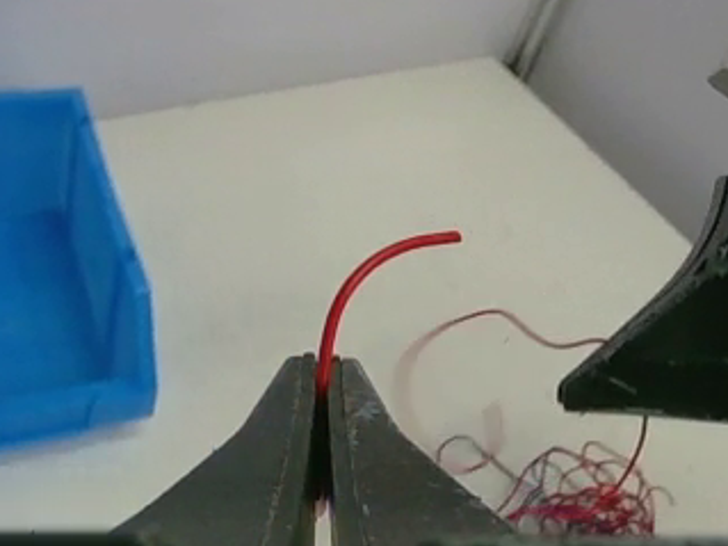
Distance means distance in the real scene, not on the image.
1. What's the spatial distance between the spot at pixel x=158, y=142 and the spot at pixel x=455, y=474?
39.3 cm
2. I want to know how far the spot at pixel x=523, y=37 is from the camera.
107.8 cm
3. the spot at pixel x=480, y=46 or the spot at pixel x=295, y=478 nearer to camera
The spot at pixel x=295, y=478
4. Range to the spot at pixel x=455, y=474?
64.7 cm
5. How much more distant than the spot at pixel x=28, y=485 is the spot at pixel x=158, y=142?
25.0 cm
